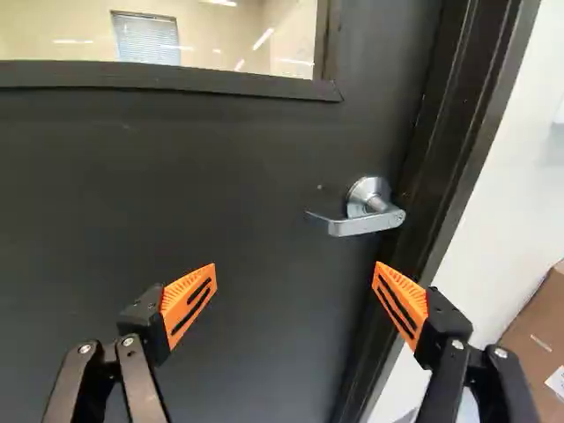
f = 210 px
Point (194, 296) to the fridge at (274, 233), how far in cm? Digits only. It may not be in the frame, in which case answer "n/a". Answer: n/a
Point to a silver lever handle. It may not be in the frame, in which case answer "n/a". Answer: (366, 221)
